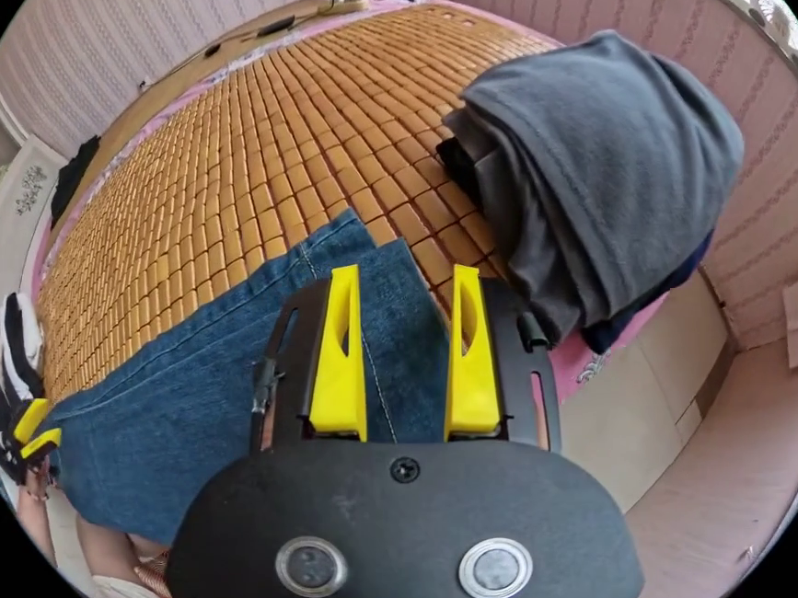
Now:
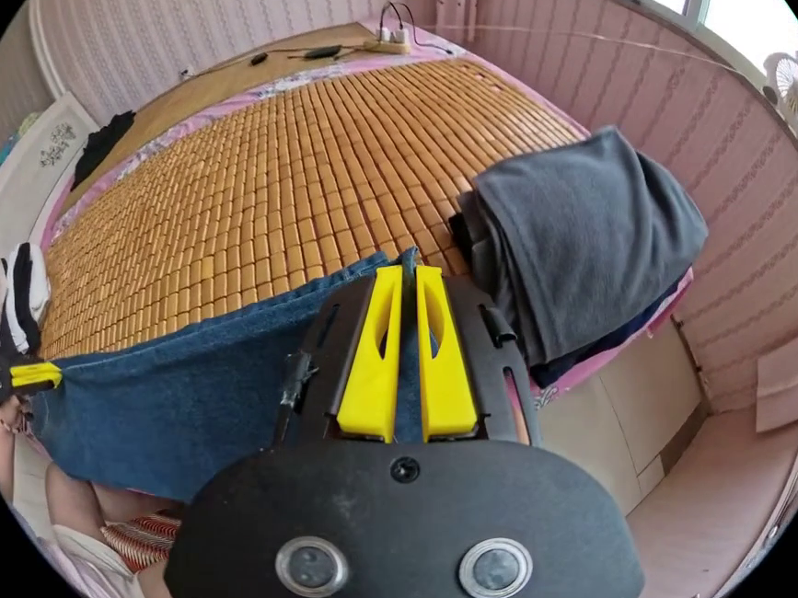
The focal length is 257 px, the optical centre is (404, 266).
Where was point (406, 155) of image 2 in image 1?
[374, 95]
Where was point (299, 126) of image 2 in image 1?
[252, 95]
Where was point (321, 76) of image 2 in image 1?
[275, 47]
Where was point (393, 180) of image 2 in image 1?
[361, 122]
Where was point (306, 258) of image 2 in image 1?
[264, 230]
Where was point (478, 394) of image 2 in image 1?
on the gripper
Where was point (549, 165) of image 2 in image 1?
[551, 64]
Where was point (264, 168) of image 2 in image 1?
[216, 146]
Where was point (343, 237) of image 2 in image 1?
[306, 196]
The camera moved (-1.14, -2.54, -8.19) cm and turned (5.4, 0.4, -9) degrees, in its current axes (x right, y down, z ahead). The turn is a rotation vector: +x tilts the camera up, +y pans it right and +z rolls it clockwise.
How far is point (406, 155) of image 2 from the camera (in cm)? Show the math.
In image 1: (374, 95)
Lens distortion: too large to triangulate
Depth by eye ~ 42.1 cm
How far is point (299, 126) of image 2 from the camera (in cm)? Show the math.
In image 1: (252, 95)
Lens distortion: too large to triangulate
Depth by eye ~ 50.0 cm
